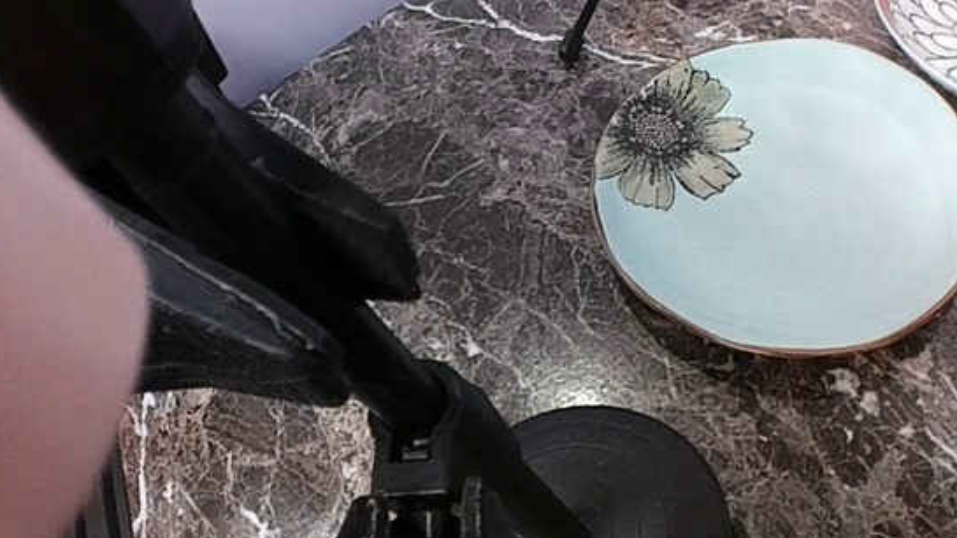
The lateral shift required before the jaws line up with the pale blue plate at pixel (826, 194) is 189mm to the right.
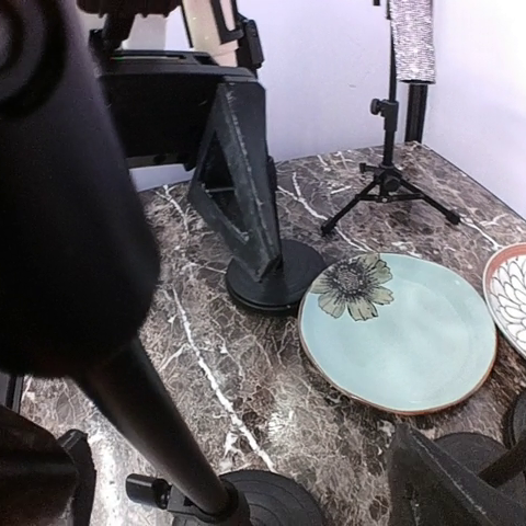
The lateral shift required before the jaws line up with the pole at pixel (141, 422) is 18mm to the left.
